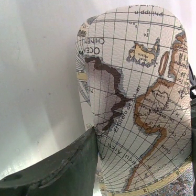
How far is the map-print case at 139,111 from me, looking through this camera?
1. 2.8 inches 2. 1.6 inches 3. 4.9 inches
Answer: 3.
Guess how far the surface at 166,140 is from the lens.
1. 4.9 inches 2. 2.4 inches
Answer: 1.
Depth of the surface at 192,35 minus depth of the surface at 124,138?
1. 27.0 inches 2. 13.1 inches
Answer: 2.
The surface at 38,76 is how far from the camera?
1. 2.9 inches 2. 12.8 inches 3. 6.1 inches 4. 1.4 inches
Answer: 3.
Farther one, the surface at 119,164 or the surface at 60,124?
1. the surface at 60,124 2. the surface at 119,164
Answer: 1.
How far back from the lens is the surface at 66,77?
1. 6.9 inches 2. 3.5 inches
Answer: 1.
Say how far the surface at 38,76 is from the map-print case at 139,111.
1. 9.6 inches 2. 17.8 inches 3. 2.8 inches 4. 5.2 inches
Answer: 3.
